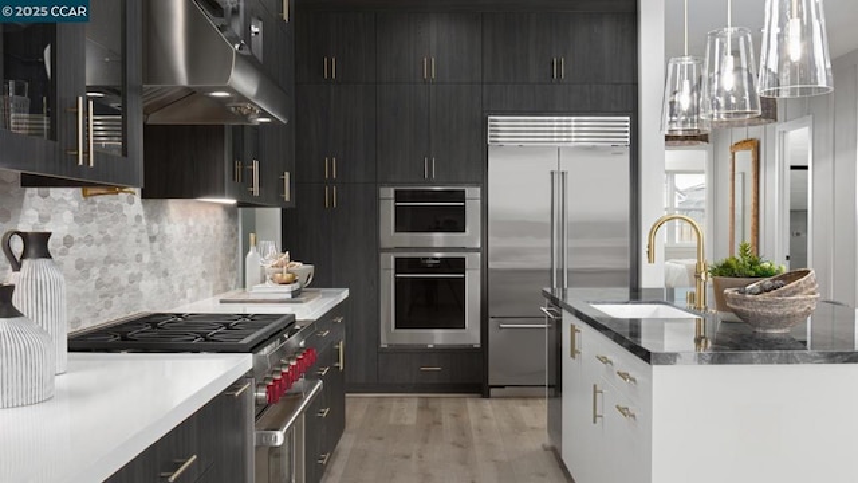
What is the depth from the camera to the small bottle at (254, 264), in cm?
394.9
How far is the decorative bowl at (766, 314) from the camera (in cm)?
228.3
